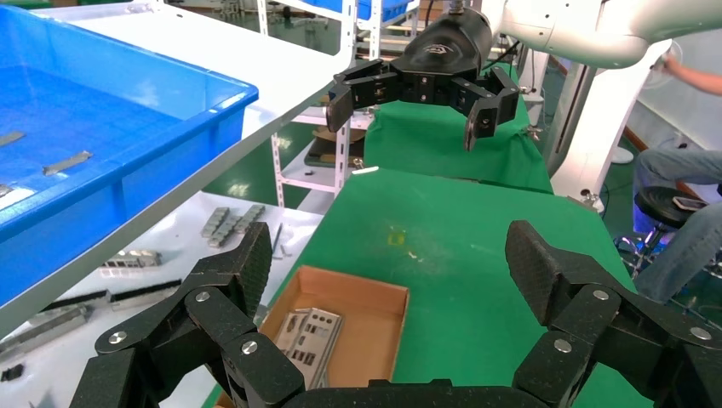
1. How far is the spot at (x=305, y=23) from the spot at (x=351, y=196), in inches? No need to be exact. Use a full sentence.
The direct distance between the spot at (x=305, y=23) and the spot at (x=351, y=196) works out to 154 in.
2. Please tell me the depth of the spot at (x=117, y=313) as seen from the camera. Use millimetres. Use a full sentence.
The spot at (x=117, y=313) is at a depth of 701 mm.
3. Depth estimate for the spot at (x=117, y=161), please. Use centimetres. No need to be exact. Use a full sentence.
The spot at (x=117, y=161) appears at a camera distance of 28 cm.
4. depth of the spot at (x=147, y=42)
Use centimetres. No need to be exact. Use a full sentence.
The estimated depth of the spot at (x=147, y=42) from the camera is 69 cm.
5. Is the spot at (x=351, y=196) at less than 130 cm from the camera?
Yes.
